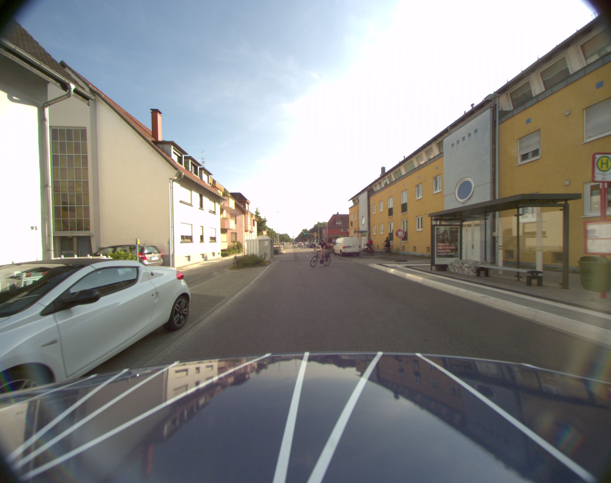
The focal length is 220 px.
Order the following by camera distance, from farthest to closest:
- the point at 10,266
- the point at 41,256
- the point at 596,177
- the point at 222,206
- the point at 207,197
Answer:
the point at 222,206
the point at 207,197
the point at 41,256
the point at 10,266
the point at 596,177

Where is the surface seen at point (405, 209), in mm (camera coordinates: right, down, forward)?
(9798, -3071, 20977)

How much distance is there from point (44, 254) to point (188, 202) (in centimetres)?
967

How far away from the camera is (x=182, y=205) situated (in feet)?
48.9

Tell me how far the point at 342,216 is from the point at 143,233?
6195 centimetres

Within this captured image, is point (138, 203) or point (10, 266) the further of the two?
point (138, 203)

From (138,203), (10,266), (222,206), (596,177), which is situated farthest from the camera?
(222,206)

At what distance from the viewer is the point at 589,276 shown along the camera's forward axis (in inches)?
173

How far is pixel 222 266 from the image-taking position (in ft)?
50.5

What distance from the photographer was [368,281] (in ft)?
28.7

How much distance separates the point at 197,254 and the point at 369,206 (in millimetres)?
22932

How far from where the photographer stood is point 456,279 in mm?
8222

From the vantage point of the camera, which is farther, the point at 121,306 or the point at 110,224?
the point at 110,224

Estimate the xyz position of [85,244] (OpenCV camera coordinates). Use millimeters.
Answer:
(-13271, 189, 13260)

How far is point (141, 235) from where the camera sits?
13309mm

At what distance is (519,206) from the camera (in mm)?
5855

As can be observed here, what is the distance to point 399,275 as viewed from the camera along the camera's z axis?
31.3ft

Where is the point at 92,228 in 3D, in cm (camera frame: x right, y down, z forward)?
(-1253, -77, 1291)

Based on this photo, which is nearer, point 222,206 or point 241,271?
point 241,271

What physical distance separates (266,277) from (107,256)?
734 cm

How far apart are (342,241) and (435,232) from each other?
494 inches

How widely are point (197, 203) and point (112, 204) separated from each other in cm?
509

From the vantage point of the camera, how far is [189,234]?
15994mm
